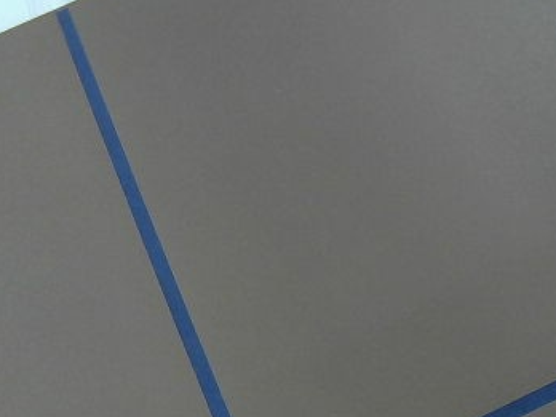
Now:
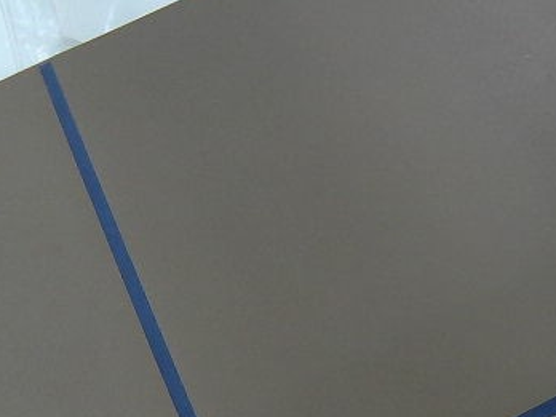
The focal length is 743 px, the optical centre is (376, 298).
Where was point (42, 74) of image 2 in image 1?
[58, 20]
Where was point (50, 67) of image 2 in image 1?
[67, 14]
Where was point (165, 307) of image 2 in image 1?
[183, 264]
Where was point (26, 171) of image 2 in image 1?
[41, 120]
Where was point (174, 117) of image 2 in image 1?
[196, 68]
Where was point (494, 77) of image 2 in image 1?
[529, 36]
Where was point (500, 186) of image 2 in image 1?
[533, 148]
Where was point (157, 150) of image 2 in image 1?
[177, 102]
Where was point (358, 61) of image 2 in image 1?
[388, 15]
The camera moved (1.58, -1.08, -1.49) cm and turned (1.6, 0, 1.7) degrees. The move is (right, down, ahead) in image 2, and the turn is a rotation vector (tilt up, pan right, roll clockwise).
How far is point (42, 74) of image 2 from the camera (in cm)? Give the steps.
Match in image 1: (58, 20)
Lens distortion: small
Without the rotation = (58, 20) rotated by (-1.6, 0, -1.7) degrees = (53, 53)
Parallax in y = 53 − 74 = -21 px
Pixels from centre = 53 − 298 = -245 px
Depth = (focal length × move down − pixels from centre × move ahead) ÷ parallax = (743 × (-1.08) − (-245) × (-1.49)) ÷ (-21) = (-802.44 − 365.05) ÷ (-21) = -1167.49 ÷ (-21) = 55.6 cm
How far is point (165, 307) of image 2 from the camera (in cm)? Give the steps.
Match in image 1: (183, 264)
Lens distortion: small
Without the rotation = (183, 264) rotated by (-1.6, 0, -1.7) degrees = (183, 291)
Parallax in x = 183 − 165 = 18 px
Pixels from centre = 183 − 376 = -193 px
Depth = (focal length × move right − pixels from centre × move ahead) ÷ parallax = (743 × 1.58 − (-193) × (-1.49)) ÷ 18 = (1173.94 − 287.57) ÷ 18 = 886.37 ÷ 18 = 49.2 cm
